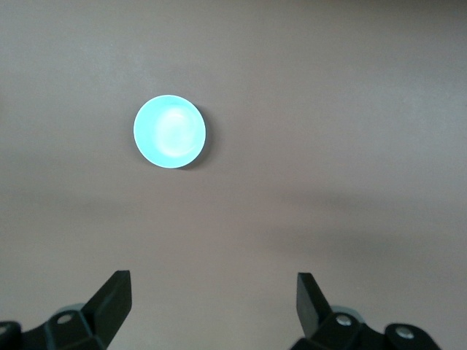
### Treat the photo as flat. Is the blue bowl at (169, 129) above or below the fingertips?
Above

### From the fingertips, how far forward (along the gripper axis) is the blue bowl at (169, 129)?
35.1 cm

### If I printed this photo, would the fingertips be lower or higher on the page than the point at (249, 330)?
Higher

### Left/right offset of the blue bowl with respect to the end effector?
Left 10.2 cm

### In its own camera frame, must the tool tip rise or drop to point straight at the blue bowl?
Up

